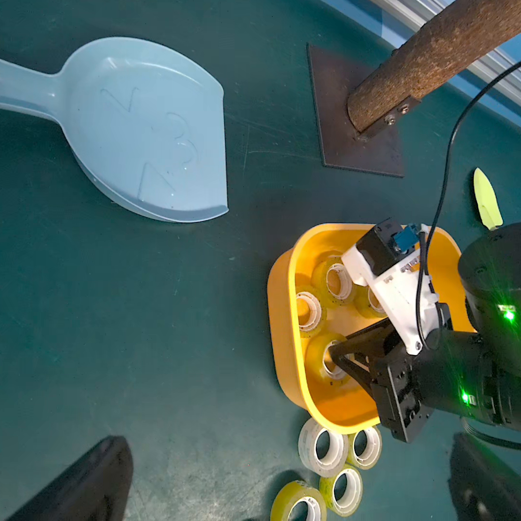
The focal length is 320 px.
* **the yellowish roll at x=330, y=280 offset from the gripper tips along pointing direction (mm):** 227
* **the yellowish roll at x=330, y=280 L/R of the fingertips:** right
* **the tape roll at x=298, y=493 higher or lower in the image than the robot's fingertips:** lower
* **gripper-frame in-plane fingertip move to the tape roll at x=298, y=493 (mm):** 6 to the right, 210 down
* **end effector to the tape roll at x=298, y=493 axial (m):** 0.097
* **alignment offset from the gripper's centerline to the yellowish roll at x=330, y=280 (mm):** 41 to the right, 91 down
